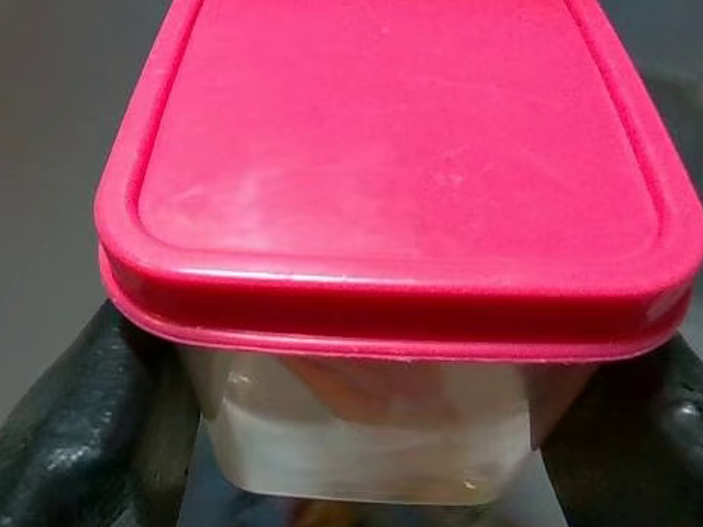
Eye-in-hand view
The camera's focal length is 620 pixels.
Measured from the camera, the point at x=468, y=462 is 9.2 cm away.
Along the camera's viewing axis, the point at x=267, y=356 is 7.2 cm out.
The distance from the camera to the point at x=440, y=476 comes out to 9.5 cm.
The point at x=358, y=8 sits 8.7 cm from the camera.
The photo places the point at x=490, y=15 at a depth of 8.7 cm.
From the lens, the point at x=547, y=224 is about 6.2 cm away.
